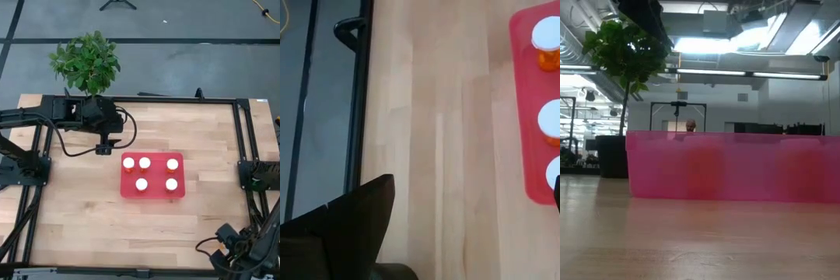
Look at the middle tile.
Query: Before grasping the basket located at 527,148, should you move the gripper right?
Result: yes
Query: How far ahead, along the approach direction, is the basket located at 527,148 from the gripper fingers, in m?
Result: 0.235 metres
